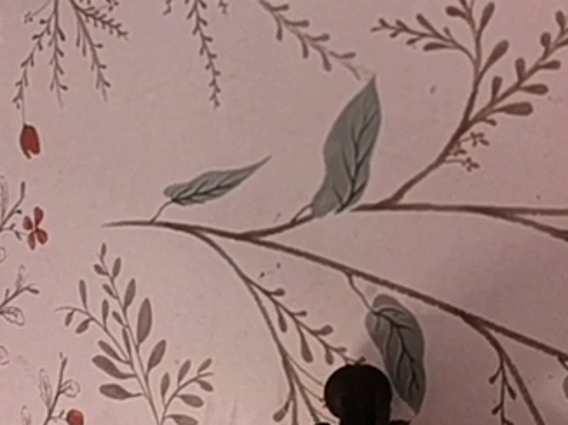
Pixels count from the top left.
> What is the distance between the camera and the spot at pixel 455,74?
10.6 centimeters
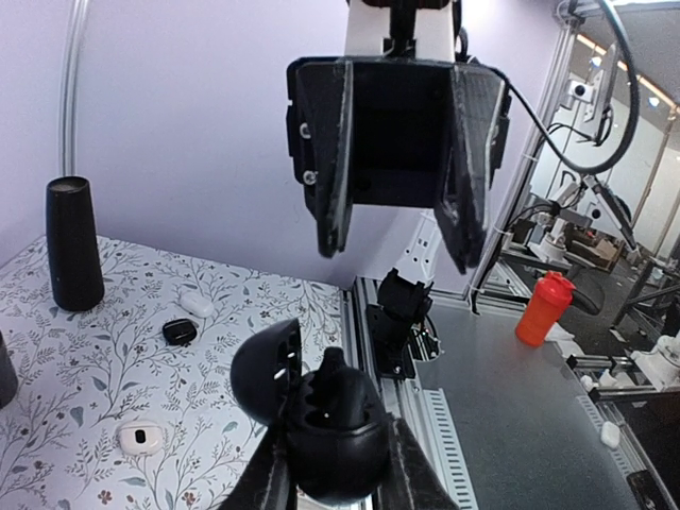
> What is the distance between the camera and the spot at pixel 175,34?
58.4 centimeters
